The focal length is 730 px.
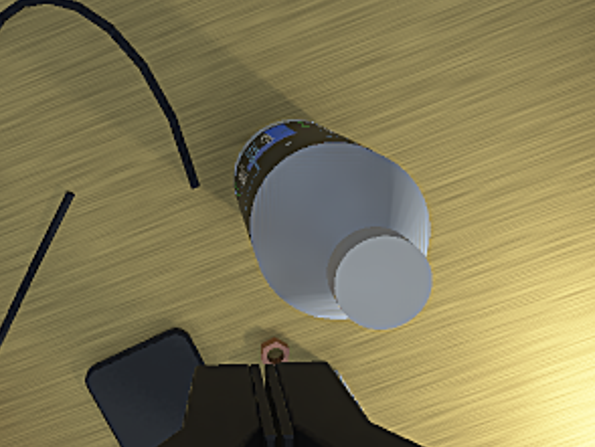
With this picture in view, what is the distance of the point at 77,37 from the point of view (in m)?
0.400

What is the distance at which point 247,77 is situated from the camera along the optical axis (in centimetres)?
41.8

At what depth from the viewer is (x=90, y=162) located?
41.5 cm

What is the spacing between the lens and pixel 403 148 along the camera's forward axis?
440mm

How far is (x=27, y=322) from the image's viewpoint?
1.410ft

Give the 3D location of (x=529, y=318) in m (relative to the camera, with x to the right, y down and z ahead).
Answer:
(0.140, 0.059, 0.474)

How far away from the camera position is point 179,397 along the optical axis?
0.445 metres

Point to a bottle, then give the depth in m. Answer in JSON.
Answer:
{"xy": [324, 211], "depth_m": 0.260}

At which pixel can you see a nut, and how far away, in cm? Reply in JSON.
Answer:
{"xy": [274, 344], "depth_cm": 44.6}

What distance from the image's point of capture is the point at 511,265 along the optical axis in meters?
0.465

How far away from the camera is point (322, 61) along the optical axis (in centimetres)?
42.2
